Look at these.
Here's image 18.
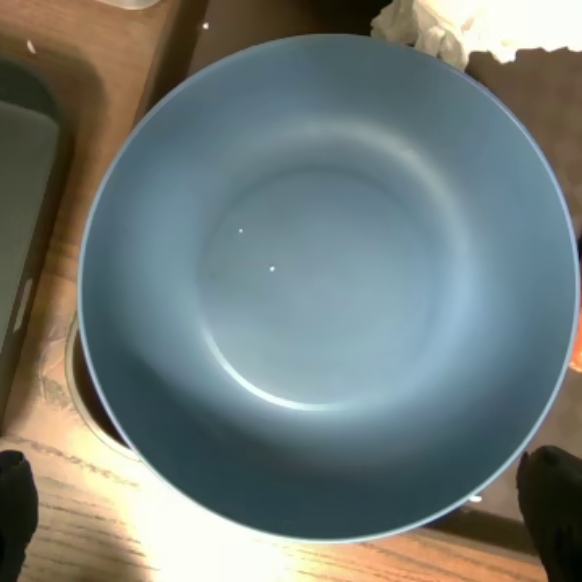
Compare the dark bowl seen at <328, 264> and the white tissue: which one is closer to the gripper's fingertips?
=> The dark bowl.
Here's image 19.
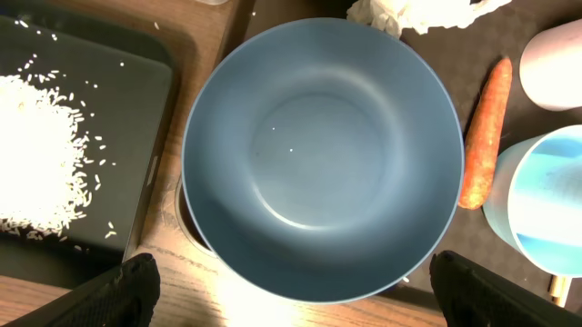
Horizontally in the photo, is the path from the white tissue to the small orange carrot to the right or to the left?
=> Right.
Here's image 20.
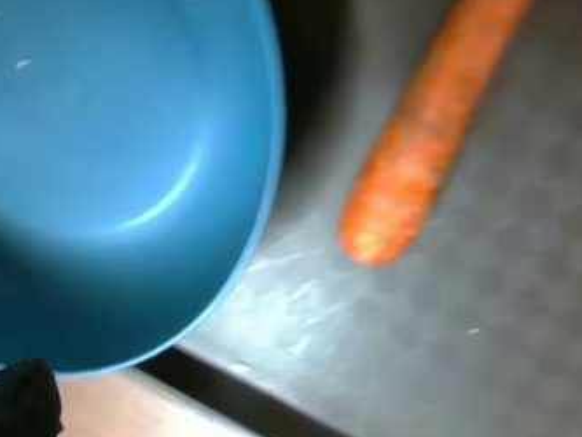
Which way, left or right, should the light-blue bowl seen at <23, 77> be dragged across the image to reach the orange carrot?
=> Right.
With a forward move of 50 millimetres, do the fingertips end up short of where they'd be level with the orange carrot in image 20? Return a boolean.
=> True
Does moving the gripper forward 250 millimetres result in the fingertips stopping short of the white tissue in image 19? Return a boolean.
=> False
